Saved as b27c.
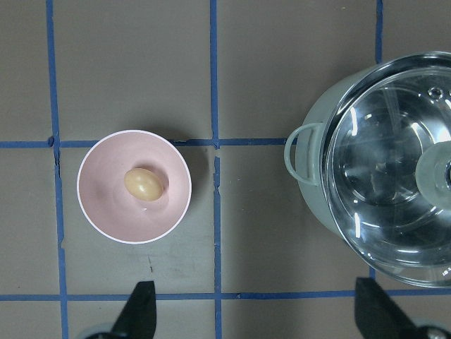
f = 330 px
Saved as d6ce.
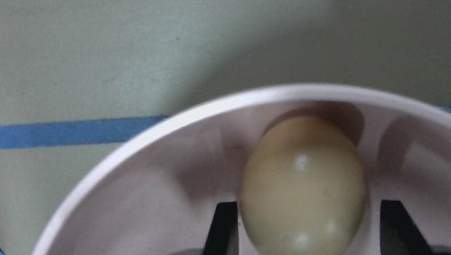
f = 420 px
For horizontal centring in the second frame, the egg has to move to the left.
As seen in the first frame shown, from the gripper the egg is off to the left.
